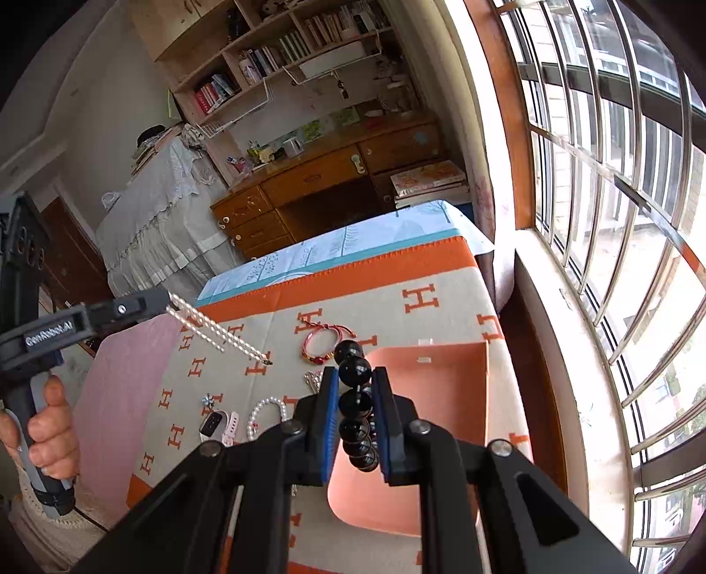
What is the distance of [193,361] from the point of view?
0.477 m

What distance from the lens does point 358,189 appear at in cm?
128.1

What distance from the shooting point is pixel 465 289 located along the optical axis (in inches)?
13.31

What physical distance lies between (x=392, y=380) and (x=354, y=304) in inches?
5.83

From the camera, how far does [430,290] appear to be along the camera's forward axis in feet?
1.186

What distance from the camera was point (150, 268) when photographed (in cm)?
144.5

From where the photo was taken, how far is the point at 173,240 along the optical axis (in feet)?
4.266

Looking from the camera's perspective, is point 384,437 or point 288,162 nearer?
point 384,437

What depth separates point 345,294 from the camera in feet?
1.401

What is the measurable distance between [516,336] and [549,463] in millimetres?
493

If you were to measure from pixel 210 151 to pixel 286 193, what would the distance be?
2.106ft

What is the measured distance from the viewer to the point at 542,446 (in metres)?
0.590

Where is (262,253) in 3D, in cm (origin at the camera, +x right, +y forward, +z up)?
(-51.6, 144.2, 28.6)

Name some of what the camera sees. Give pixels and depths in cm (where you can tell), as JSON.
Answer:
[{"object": "salmon-pink tray", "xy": [441, 398], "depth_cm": 25.3}, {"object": "black bead bracelet", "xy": [355, 398]}, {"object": "pearl necklace", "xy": [212, 329]}, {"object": "orange-bordered beige blanket", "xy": [353, 292], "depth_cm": 42.3}]

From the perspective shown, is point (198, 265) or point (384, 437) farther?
point (198, 265)

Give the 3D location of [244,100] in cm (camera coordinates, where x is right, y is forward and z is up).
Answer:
(-60.3, 107.7, 112.1)

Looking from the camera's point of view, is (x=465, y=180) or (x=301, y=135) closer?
(x=465, y=180)

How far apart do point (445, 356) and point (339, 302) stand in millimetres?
208
